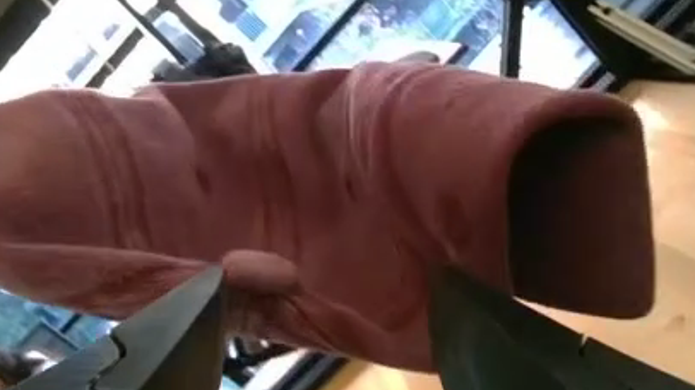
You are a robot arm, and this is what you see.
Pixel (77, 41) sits 3.02 m from the camera.
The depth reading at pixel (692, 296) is 0.50 m.
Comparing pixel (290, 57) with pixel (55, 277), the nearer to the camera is pixel (55, 277).
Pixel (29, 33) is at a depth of 2.84 m.
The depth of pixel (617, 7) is 0.72 m.
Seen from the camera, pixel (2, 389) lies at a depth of 2.80 m.
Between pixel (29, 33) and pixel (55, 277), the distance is 3.31 m.
